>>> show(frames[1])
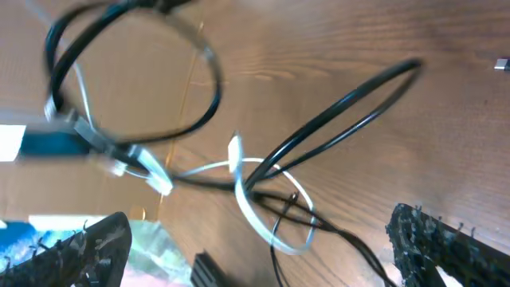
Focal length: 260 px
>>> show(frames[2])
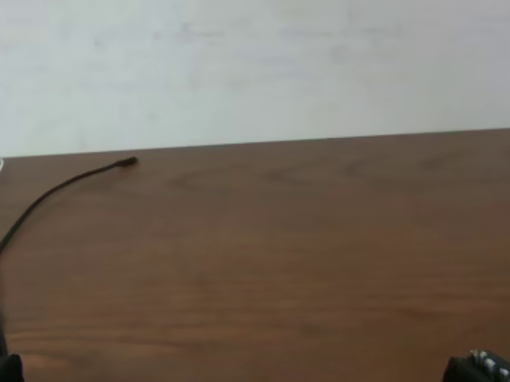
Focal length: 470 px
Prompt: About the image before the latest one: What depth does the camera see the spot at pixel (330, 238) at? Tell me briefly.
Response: Looks like 32 centimeters.

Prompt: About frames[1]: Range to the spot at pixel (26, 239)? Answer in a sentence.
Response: It's about 69 centimeters away.

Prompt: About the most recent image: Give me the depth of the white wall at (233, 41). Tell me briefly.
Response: Somewhere near 57 centimeters.

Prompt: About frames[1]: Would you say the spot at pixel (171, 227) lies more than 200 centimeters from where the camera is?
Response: No.

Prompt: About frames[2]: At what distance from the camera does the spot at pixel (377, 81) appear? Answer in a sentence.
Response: It's about 63 centimeters away.

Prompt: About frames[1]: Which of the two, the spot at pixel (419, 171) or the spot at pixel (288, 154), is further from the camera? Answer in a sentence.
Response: My answer is the spot at pixel (288, 154).

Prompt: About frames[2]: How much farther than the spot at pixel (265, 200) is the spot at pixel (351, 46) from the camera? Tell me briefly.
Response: Looks like 10 centimeters.

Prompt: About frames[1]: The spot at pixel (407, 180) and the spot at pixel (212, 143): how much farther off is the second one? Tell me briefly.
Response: 37 centimeters more distance.

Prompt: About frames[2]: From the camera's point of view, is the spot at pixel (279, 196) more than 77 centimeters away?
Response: No.

